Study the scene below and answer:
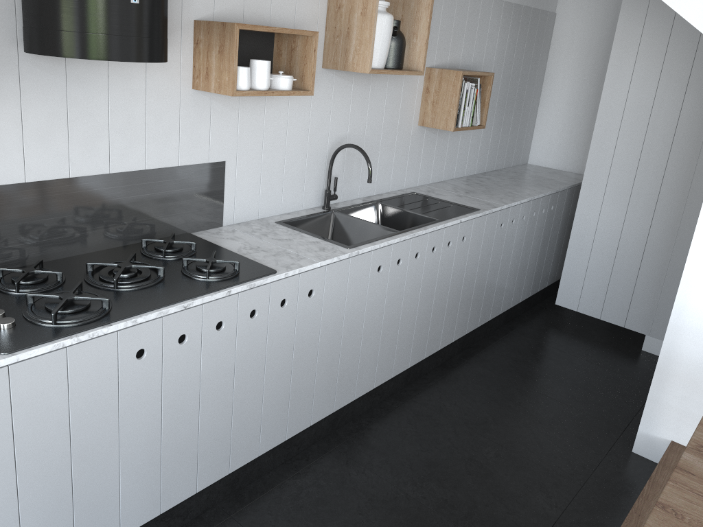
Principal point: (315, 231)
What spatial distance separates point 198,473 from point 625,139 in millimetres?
3166

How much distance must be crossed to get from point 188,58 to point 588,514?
2.41 m

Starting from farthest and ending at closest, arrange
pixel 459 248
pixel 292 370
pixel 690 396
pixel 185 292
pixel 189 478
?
pixel 459 248 → pixel 690 396 → pixel 292 370 → pixel 189 478 → pixel 185 292

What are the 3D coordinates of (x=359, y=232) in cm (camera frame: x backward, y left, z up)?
(-299, -21, -1)

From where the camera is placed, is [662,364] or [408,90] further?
[408,90]

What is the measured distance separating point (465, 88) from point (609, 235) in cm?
139

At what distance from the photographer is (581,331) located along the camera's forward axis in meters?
4.10

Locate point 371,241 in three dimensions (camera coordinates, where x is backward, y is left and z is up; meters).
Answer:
(-2.68, -0.24, -0.05)

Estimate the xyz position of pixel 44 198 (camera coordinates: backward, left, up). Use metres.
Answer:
(-2.08, 0.93, 0.11)

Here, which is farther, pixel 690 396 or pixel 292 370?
pixel 690 396

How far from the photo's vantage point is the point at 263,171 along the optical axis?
2.82 meters

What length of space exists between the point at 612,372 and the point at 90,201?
3.06 meters

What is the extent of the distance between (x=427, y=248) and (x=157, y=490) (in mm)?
1647

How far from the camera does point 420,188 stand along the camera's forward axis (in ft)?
12.5

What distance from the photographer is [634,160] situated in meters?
3.75

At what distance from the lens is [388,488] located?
2481mm

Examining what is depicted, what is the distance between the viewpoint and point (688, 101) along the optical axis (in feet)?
11.5

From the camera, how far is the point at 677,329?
2.64 m

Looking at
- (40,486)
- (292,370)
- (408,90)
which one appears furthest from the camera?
(408,90)

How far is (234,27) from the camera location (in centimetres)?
219

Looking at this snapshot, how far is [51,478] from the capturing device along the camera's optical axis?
5.65ft

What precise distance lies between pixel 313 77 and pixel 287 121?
349mm
